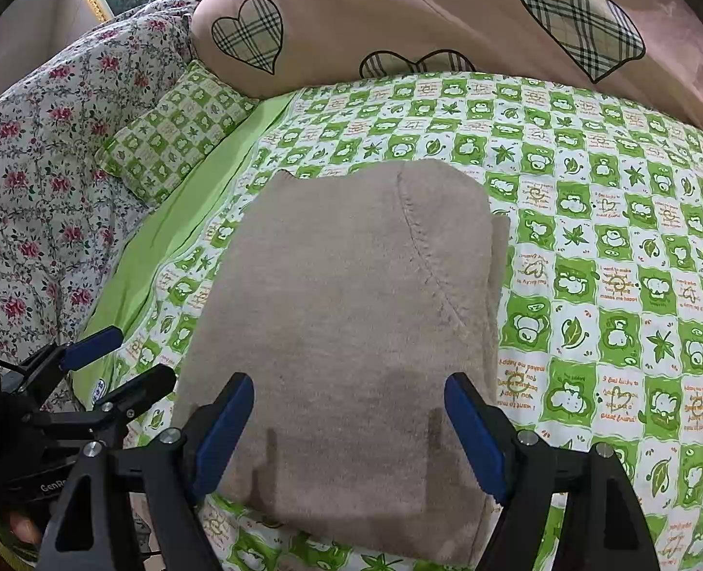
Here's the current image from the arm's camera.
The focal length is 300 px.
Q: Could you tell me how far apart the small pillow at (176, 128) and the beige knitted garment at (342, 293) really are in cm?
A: approx. 61.1 centimeters
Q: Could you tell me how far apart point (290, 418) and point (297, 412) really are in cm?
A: approx. 0.6 centimeters
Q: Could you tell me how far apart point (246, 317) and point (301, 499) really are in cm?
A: approx. 12.3 centimeters
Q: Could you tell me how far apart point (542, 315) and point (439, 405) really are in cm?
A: approx. 11.5 centimeters
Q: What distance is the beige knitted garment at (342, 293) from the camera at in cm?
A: approx. 18.5 centimeters
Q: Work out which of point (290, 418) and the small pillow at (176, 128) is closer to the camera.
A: point (290, 418)
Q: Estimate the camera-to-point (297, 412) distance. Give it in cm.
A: approx. 15.8 centimeters
